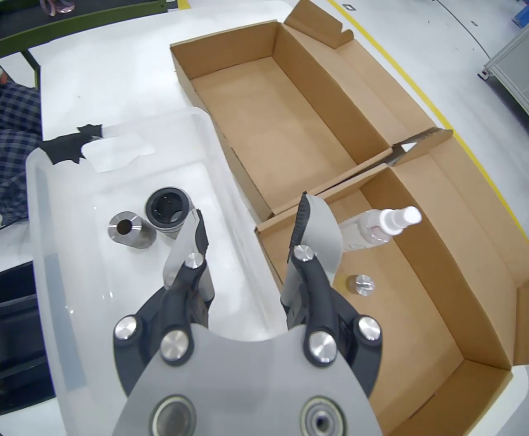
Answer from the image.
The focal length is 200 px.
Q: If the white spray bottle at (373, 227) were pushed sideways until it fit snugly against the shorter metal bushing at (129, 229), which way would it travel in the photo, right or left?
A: left
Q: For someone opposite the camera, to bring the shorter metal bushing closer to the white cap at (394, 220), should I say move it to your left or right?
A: left
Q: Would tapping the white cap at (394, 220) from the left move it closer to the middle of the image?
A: no
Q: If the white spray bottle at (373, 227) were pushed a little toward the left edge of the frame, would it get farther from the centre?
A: no
